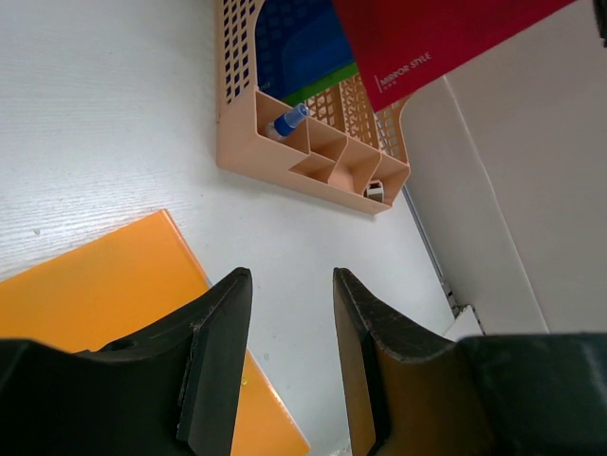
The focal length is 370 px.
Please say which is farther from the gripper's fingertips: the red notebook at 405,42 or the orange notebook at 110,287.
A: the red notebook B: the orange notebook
A
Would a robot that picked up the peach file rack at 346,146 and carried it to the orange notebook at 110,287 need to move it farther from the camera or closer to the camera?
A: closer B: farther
A
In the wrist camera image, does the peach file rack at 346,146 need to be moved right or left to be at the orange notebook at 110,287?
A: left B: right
A
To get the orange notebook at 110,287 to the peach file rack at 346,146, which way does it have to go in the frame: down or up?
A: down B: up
B
